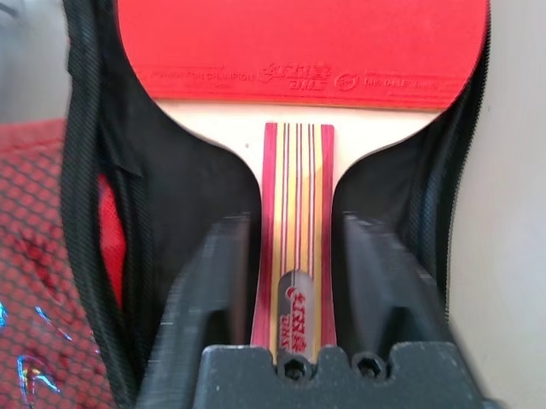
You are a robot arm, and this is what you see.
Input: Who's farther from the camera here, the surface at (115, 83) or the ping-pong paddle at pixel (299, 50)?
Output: It's the surface at (115, 83).
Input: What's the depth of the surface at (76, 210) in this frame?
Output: That's 11.9 cm.
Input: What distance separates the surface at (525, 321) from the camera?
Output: Somewhere near 12.8 cm.
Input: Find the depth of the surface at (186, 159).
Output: Looks like 13.7 cm.
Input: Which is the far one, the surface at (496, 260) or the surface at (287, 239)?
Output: the surface at (496, 260)
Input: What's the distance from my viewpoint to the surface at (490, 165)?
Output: It's 14.0 cm away.
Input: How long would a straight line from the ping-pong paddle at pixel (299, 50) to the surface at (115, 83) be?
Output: It comes to 7.9 cm.
